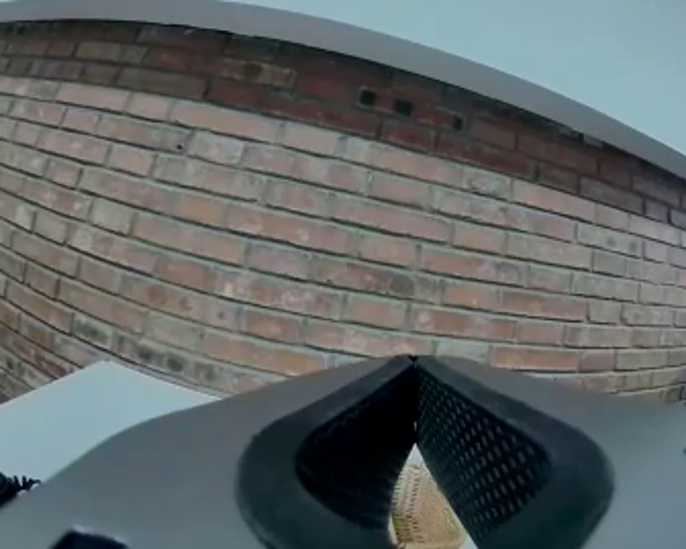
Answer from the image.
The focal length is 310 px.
What is the depth value of pixel (x=625, y=141)? 46.0 centimeters
Pixel (x=407, y=243) is how far from pixel (x=625, y=141)? 56.7 centimeters
Depth of pixel (x=486, y=76) from the viewer? 43.4 centimeters
Calculate the distance from pixel (x=370, y=72) to pixel (x=486, y=76). 24.3 centimeters
Please tell me the depth of pixel (x=317, y=354) as seen from the camera. 59.6 centimeters
Estimate the distance from the camera to pixel (x=284, y=154). 56.6 centimeters
How far from pixel (x=182, y=154) is pixel (x=284, y=154)? 20.8 centimeters
How far is pixel (x=370, y=72) from me, looking through this camera? 54.6 centimeters
